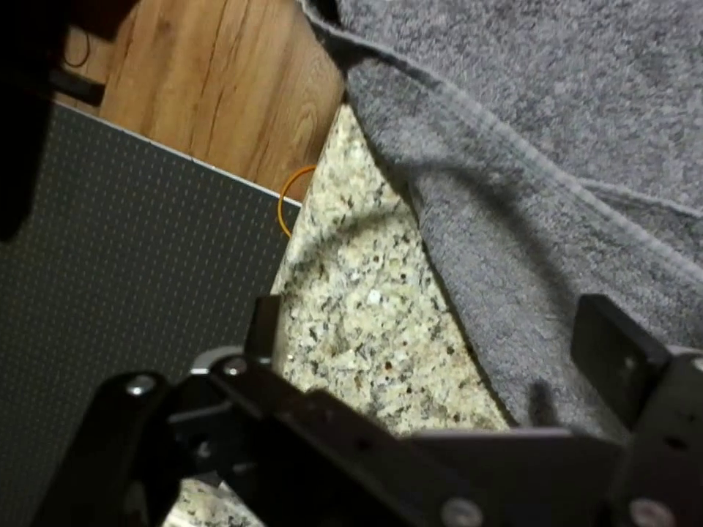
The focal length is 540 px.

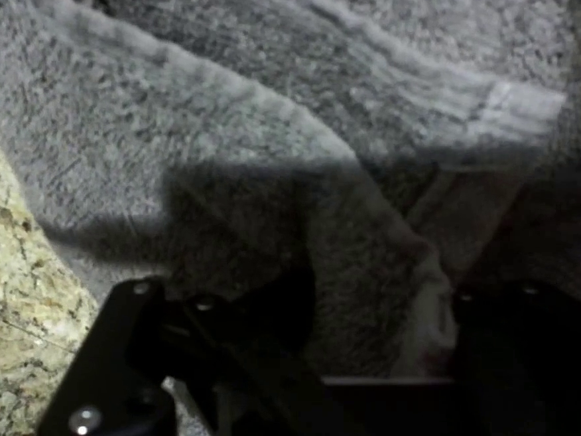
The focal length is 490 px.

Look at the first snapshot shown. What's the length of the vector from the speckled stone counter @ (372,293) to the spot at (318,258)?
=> 42 mm
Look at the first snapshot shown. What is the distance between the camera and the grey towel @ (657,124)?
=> 306 mm
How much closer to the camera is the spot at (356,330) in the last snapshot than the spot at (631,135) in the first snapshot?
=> 170 mm
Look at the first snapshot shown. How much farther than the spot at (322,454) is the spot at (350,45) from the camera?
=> 197 mm
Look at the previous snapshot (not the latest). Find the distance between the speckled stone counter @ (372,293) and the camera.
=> 355 mm
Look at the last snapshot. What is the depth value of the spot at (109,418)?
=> 80 mm
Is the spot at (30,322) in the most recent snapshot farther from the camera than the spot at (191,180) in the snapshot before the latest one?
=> No
